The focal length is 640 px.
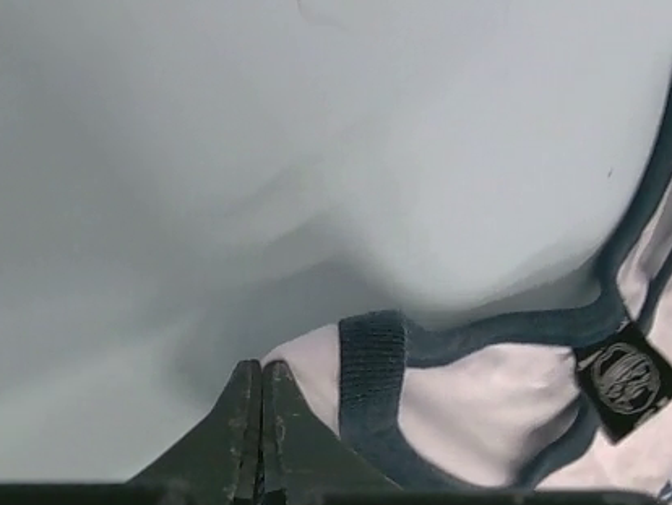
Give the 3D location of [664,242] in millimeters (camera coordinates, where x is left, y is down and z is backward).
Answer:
(-134, -3, -274)

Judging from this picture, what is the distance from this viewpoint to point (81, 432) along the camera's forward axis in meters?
0.151

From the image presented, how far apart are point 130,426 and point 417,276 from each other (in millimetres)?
99

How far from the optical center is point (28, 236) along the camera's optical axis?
133mm

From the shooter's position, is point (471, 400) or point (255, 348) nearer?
point (255, 348)

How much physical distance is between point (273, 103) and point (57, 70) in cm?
5.2

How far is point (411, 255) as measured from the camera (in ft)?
0.660

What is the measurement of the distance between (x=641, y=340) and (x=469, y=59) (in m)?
0.142

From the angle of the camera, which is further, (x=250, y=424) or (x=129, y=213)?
(x=129, y=213)

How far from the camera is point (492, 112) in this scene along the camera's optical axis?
205 millimetres

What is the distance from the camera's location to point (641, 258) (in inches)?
10.62

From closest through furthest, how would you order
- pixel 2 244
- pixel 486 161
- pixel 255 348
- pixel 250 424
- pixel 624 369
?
pixel 250 424 < pixel 2 244 < pixel 255 348 < pixel 486 161 < pixel 624 369

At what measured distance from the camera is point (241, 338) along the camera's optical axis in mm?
172

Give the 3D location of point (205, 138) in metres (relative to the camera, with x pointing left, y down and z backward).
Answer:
(0.032, -0.027, -0.152)

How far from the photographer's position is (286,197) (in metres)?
0.169

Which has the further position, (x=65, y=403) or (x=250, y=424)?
(x=65, y=403)

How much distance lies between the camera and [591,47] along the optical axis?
22.5 cm

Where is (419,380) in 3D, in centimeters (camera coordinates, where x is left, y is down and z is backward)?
(-2.7, 4.2, -20.7)

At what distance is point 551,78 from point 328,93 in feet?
0.285

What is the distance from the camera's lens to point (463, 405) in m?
0.223

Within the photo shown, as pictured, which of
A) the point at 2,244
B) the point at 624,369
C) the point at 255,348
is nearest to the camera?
the point at 2,244

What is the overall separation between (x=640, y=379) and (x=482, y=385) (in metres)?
0.079

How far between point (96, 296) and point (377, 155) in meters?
0.086
